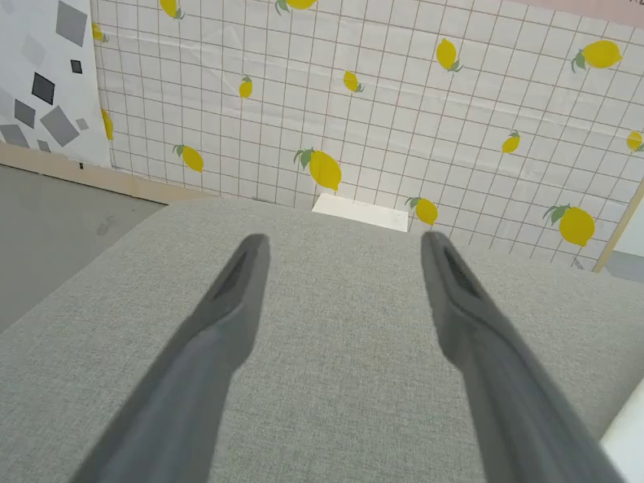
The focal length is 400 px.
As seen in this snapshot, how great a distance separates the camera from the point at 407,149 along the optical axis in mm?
868

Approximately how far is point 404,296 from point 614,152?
2.390 feet

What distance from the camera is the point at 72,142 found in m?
1.04

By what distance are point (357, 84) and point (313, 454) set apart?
2.470 ft

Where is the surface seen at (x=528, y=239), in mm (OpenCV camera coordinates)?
(478, -6, 916)

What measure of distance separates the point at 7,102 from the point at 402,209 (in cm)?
105.8

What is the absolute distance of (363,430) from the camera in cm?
22.7

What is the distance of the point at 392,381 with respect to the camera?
0.26 m

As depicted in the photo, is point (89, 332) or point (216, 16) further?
point (216, 16)

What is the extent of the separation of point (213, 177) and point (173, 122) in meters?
0.16

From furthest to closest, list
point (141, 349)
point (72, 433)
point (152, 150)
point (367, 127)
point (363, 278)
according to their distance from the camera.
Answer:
point (152, 150)
point (367, 127)
point (363, 278)
point (141, 349)
point (72, 433)

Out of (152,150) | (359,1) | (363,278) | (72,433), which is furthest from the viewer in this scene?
(152,150)

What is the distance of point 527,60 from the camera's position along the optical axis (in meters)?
0.73

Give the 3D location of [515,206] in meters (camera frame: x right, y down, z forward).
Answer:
(0.433, -0.079, 0.883)

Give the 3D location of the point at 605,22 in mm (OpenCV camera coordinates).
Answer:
(510, -394, 674)

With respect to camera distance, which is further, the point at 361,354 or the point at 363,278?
the point at 363,278

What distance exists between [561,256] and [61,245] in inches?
45.17

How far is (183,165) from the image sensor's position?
100.9cm

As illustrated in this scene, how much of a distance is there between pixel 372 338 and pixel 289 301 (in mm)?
70

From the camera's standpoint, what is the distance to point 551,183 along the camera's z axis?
33.02 inches

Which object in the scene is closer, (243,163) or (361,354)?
(361,354)

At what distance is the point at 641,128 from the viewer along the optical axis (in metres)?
0.75

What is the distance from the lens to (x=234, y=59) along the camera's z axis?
0.84 metres
